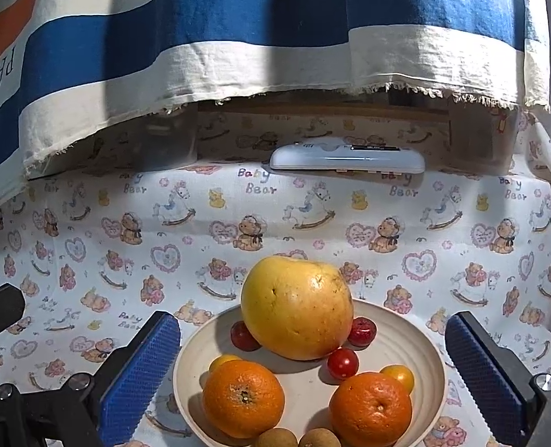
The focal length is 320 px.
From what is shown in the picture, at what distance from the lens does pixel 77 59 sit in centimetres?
20.6

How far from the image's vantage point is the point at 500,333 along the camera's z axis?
26.5 cm

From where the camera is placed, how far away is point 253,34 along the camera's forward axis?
0.776 feet

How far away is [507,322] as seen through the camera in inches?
10.44

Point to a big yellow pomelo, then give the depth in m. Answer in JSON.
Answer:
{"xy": [297, 308], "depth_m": 0.213}

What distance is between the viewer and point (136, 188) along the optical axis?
30.3 centimetres

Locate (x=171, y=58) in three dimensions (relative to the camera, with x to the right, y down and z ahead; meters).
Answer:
(-0.083, -0.125, 0.213)

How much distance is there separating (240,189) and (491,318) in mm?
282

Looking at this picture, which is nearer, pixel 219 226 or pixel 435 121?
pixel 219 226

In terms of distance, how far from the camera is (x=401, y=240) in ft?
0.96

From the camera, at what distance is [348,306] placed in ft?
0.75

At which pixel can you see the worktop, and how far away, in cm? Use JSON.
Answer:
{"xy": [68, 245], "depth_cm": 33.8}

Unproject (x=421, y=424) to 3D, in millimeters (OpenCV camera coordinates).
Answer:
(86, 126, 153)

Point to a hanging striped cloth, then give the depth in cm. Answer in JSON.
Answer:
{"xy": [219, 6], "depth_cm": 20.3}

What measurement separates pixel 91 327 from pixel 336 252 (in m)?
0.27

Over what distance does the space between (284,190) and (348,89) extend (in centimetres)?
12.1

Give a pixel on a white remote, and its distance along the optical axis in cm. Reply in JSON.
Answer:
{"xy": [348, 157], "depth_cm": 26.7}

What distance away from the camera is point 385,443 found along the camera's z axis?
14.0 cm

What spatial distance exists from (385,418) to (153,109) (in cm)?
28.2

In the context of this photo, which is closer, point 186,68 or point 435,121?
point 186,68

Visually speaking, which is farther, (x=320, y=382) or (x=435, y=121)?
(x=435, y=121)
